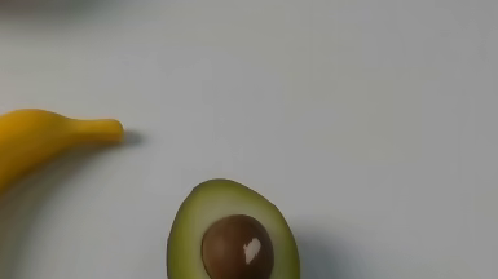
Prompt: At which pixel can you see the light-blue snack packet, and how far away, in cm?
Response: I'd need a view that shows the light-blue snack packet, and this one doesn't.

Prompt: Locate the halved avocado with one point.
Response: 234,273

